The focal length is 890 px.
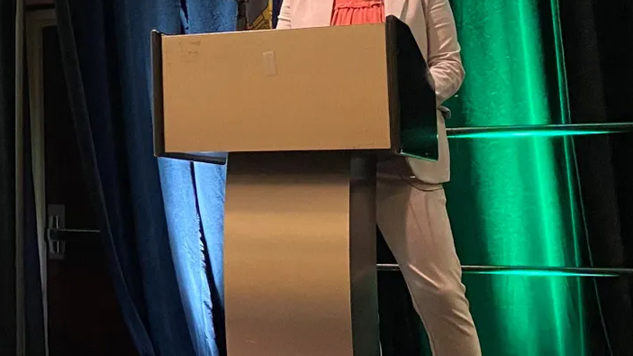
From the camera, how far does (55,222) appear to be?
11.1ft

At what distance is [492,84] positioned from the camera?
8.94 feet

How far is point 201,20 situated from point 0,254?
3.54ft

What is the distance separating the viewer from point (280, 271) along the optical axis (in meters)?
1.57

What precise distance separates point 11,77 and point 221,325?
1166mm

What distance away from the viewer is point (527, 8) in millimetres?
2688

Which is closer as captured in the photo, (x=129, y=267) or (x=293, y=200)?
(x=293, y=200)

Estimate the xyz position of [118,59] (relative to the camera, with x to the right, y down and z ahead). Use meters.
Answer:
(-0.70, -0.41, 3.10)

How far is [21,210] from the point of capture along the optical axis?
8.76 feet

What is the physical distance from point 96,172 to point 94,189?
59mm

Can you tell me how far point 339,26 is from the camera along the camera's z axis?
1.48 metres

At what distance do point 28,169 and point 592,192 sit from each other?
184 cm

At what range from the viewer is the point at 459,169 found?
2759 millimetres

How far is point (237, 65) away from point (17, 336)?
1535 millimetres

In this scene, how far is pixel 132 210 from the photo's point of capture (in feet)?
10.0

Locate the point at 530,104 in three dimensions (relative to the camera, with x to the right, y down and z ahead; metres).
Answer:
(0.63, -0.22, 2.69)

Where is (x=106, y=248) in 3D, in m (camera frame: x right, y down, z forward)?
(-0.71, 0.24, 2.99)

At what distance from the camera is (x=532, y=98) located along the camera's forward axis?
2688 mm

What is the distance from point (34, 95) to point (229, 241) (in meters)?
2.08

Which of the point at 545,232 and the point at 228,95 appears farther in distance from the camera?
the point at 545,232

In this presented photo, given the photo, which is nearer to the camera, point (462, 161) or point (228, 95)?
point (228, 95)
